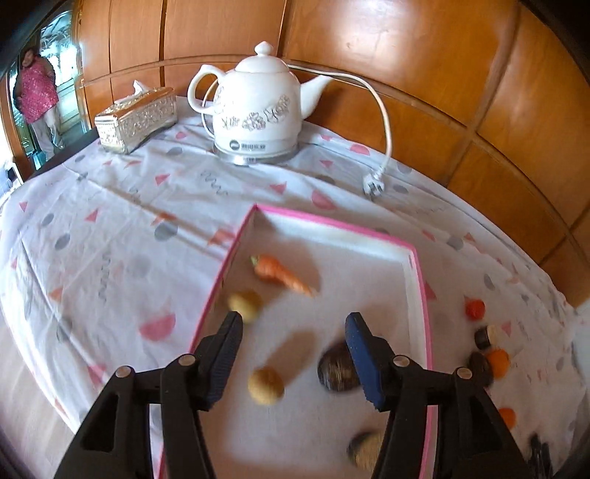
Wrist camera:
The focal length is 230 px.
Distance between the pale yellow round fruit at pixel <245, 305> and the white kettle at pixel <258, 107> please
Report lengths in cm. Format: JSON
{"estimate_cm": 25.6}
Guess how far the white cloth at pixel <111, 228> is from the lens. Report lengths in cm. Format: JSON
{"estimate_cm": 21.9}
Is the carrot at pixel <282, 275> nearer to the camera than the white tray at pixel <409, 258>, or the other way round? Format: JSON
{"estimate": "carrot"}
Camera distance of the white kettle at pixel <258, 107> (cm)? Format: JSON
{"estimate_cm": 25.8}
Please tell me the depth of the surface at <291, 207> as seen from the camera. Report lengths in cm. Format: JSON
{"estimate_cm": 27.3}
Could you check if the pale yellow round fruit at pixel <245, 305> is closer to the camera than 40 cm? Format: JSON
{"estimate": true}
